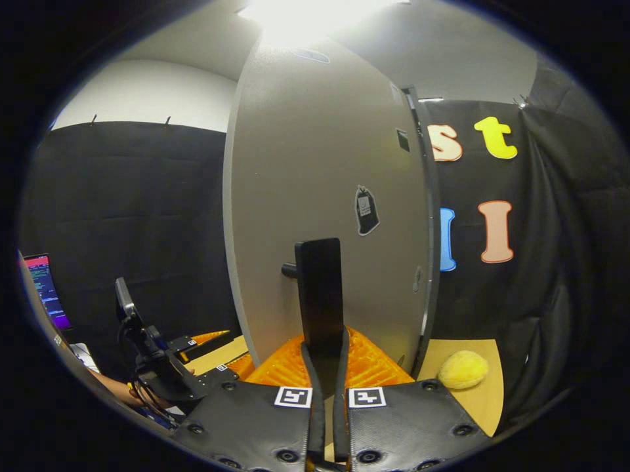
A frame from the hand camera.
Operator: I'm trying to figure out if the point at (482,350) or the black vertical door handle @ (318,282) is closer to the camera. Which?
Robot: The black vertical door handle @ (318,282)
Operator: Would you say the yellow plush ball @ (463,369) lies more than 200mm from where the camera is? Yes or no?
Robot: Yes
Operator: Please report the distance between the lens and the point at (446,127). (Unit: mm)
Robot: 745mm
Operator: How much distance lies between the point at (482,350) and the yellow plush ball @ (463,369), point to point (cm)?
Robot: 26.9cm
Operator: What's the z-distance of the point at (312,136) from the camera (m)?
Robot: 0.151m
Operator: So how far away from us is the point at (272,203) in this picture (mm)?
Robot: 124mm
